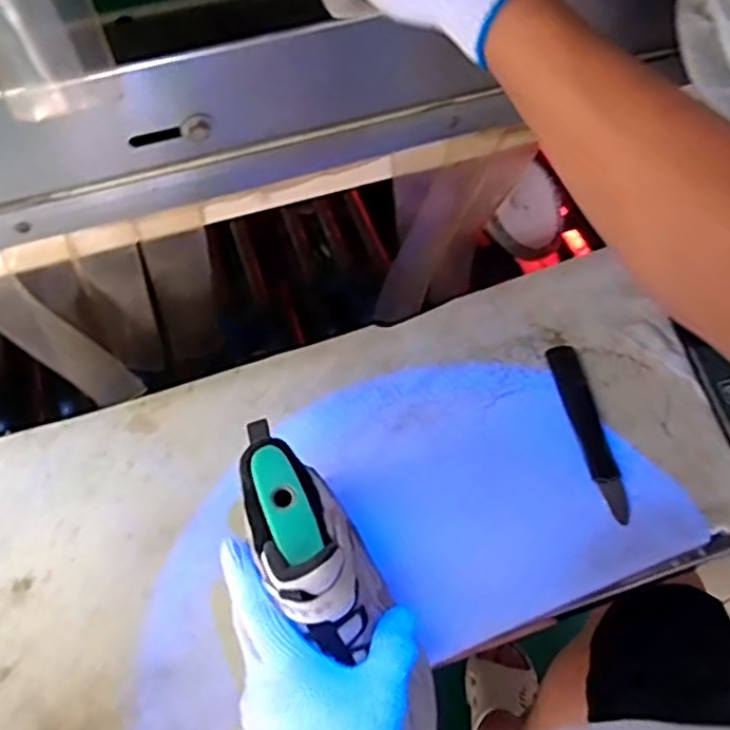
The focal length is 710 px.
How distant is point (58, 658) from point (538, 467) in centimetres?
41.8

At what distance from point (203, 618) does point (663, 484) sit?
1.302ft

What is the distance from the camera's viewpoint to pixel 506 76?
400mm

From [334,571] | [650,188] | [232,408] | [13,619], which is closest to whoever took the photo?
[650,188]

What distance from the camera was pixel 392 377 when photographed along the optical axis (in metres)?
0.661

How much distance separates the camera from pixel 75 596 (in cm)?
57.0

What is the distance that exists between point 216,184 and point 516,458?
1.144ft

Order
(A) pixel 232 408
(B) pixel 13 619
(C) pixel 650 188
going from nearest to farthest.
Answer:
(C) pixel 650 188
(B) pixel 13 619
(A) pixel 232 408

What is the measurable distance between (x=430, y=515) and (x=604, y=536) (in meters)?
0.144

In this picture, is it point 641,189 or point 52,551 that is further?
point 52,551

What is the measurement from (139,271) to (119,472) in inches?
7.62

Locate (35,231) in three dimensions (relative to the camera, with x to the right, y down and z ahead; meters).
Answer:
(-0.222, -0.090, 0.471)

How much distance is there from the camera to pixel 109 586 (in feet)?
1.880

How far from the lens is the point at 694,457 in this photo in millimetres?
622

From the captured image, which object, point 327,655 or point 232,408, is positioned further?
point 232,408

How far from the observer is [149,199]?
48.3 centimetres

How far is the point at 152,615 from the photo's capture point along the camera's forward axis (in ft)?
1.833

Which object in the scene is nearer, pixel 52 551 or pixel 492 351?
pixel 52 551

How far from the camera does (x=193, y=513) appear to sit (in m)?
0.606

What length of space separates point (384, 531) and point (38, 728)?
0.292 meters

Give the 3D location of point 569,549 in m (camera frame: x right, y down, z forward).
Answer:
(0.169, 0.152, 0.592)

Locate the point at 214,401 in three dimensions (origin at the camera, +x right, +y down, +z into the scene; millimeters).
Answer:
(-139, 34, 654)

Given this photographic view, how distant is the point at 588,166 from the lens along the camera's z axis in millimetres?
389
